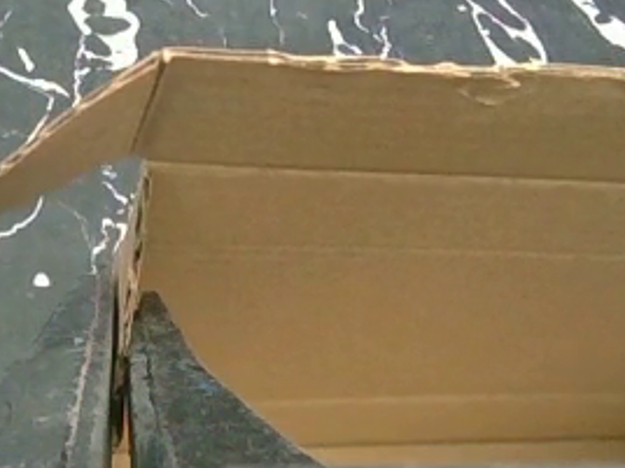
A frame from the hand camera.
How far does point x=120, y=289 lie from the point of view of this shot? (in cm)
13.8
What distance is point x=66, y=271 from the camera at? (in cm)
27.7
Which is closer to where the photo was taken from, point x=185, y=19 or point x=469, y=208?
point x=469, y=208
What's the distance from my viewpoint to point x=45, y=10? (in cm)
32.7
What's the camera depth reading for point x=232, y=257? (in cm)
16.2
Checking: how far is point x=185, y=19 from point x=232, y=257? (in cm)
20.4
